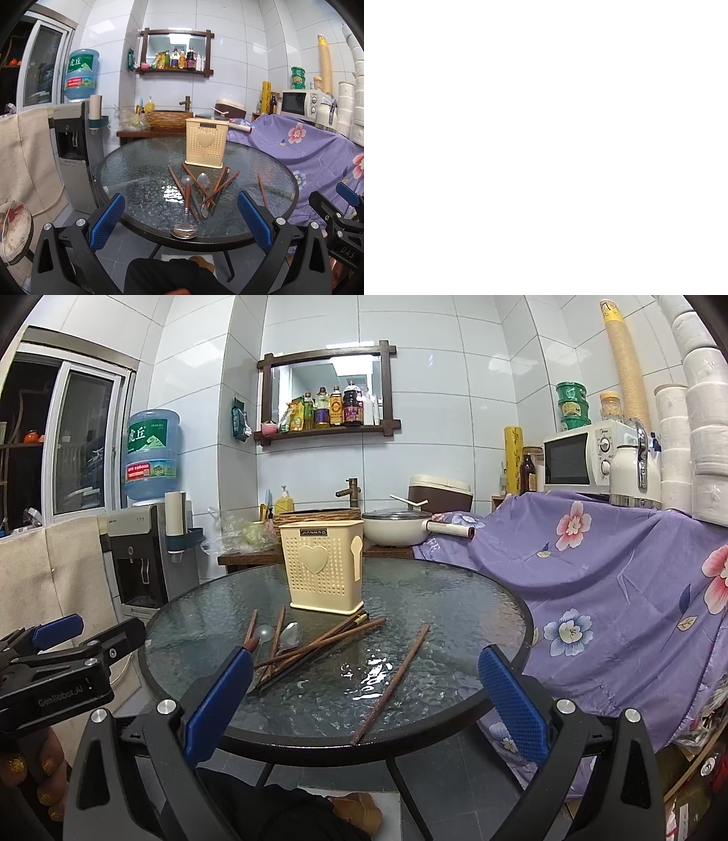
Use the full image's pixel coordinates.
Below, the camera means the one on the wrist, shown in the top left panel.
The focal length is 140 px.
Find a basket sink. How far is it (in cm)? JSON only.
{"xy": [169, 119], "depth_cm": 99.1}
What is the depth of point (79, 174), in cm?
83.7
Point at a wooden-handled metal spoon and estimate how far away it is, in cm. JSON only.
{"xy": [185, 218], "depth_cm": 25.1}
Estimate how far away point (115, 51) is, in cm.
81.0
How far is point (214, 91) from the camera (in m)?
1.33
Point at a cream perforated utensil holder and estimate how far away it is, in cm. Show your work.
Position in the image: (206, 143)
Endpoints: (202, 166), (207, 119)
Span in the image = √((207 - 202)² + (166 - 119)²) = 47 px
Actual span ≈ 16.2 cm
Distance from the camera = focal length · actual span / span in the image = 140 · 16.2 / 47 = 48.3 cm
